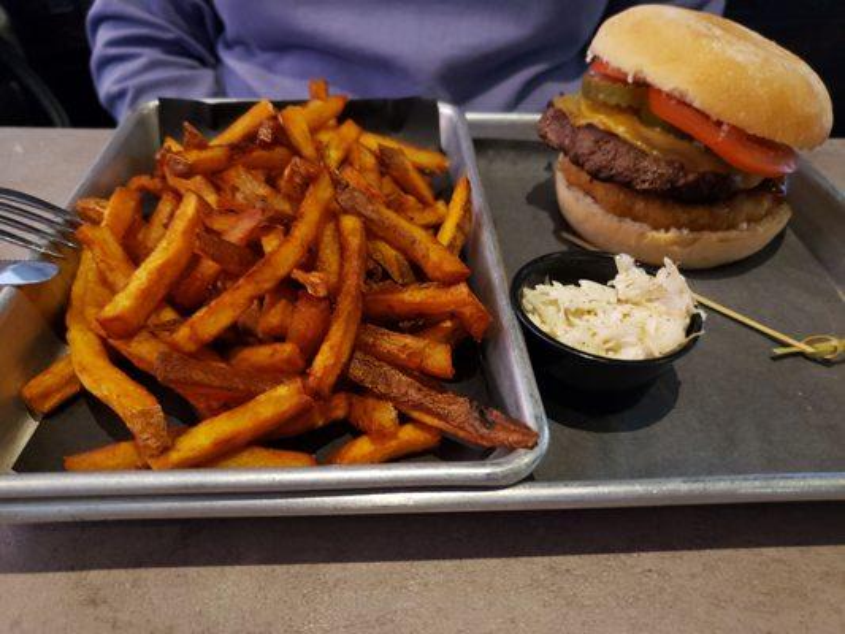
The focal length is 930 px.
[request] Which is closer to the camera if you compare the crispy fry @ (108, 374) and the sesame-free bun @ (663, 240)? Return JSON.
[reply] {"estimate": "crispy fry"}
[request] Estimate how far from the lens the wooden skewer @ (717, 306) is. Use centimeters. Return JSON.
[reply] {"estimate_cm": 42}
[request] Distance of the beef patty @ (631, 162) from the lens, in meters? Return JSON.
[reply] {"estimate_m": 0.43}
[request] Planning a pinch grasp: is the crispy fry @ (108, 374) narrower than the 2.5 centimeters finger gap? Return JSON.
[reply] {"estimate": true}
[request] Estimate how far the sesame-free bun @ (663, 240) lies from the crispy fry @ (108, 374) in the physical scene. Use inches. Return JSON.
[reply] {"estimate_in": 10}
